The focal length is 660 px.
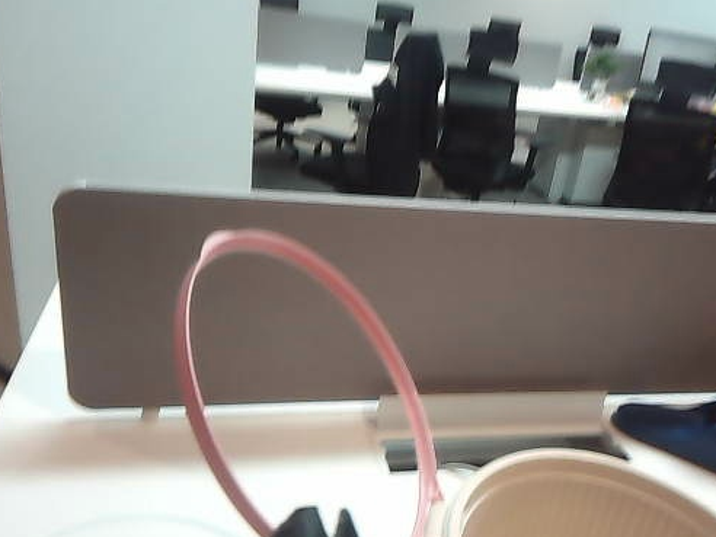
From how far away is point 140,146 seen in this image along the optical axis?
7.601 feet

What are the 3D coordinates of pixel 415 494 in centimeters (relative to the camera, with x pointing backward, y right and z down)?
(-87.9, 7.7, 30.1)

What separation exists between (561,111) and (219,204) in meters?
3.638

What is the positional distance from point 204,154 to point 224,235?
2198 millimetres

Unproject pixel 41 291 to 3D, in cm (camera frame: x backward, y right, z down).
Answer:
(-216.2, -100.5, 7.4)

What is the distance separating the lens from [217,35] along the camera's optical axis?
2444mm

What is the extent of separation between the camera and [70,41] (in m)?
2.011

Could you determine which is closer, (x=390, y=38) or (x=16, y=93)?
(x=16, y=93)

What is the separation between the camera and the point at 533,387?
106.3cm

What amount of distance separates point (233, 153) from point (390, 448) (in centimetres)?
193.3

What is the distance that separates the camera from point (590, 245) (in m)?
0.957

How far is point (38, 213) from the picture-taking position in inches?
81.40

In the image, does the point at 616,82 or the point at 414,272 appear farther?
the point at 616,82

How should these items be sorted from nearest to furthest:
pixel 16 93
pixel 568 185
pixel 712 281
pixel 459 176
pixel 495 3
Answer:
pixel 712 281 < pixel 16 93 < pixel 459 176 < pixel 568 185 < pixel 495 3

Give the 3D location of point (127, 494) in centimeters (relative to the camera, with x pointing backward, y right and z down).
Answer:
(-83.0, -28.3, 27.7)

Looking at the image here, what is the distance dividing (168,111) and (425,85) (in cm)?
139.6

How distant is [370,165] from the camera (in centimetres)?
336.9

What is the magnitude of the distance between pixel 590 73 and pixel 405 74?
214.5 centimetres

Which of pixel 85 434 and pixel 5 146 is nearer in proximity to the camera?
pixel 85 434

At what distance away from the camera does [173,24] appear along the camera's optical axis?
7.492 feet

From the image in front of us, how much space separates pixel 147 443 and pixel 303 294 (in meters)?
0.294

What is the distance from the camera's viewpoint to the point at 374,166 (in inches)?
131.53

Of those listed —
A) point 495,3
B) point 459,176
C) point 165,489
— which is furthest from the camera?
point 495,3
